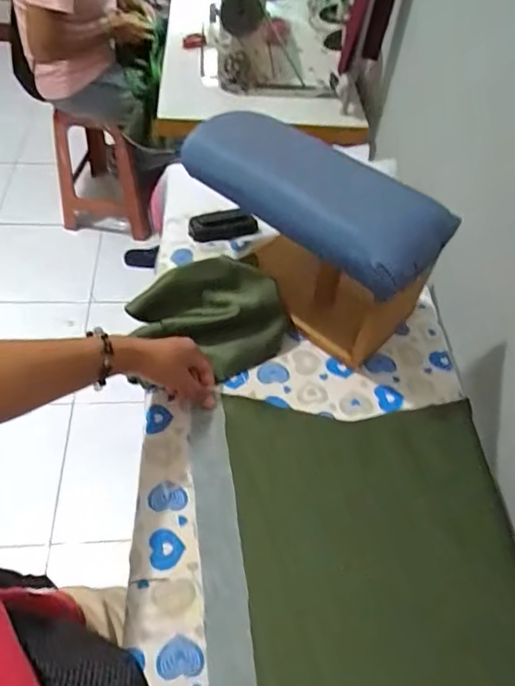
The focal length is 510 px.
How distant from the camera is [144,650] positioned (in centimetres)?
46.0

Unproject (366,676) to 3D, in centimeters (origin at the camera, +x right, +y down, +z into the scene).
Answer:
(13.9, 42.2, 65.0)

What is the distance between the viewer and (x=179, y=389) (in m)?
0.609

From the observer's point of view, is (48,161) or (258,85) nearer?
(258,85)

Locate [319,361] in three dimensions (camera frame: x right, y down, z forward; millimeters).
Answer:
(82, 25, 680)

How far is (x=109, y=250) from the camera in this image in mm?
1803

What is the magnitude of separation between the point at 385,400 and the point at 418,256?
18.5 cm

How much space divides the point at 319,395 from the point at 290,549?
0.761ft

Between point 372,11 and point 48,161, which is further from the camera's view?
point 48,161

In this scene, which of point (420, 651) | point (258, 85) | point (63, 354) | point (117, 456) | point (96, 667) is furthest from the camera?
point (117, 456)

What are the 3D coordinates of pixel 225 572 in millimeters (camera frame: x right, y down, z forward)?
(-32, 228, 510)

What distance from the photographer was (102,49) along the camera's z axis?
4.575 ft

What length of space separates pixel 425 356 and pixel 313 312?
162mm

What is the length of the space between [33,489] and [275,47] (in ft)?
4.410

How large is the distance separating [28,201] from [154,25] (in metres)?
0.765

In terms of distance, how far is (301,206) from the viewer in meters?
0.598

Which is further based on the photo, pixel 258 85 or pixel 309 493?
pixel 258 85

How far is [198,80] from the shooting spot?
133.8cm

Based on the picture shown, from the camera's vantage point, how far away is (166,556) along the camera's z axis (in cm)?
51.8

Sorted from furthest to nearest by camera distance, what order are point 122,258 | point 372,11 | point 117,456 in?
point 122,258 > point 117,456 > point 372,11

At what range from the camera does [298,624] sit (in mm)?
687

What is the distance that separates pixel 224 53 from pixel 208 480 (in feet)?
3.374

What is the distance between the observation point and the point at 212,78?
4.312 feet
